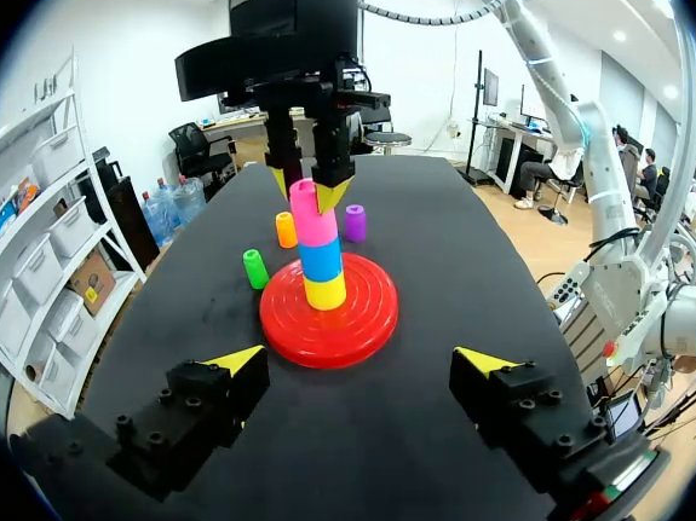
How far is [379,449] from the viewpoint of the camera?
0.18 m

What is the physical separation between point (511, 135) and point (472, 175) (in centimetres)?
60.7

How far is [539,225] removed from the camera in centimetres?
147.1

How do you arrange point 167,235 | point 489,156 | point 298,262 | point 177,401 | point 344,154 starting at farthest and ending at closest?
point 489,156
point 167,235
point 298,262
point 344,154
point 177,401

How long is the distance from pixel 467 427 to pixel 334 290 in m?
0.20

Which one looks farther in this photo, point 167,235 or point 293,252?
point 167,235

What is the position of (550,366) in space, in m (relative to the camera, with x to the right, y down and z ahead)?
(0.242, 0.130, 0.216)

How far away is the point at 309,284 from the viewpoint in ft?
0.89

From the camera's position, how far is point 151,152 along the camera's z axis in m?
1.50

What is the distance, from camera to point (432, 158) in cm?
77.2

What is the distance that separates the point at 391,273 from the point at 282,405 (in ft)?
0.76

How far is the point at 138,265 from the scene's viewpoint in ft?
3.85

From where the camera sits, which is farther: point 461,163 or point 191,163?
point 461,163

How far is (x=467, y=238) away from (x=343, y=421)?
0.36m

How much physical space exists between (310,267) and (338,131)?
14.1 centimetres

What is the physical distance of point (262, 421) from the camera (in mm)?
205

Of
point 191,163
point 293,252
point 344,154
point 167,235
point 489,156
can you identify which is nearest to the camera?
point 344,154

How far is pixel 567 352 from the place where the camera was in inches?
8.82

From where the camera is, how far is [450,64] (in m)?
1.95

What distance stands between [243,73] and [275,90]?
56mm

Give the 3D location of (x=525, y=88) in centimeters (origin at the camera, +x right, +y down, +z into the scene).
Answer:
(143.3, -140.6, 133.7)

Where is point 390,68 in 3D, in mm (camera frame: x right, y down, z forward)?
(427, -2041, 2116)

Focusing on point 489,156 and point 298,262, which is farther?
point 489,156
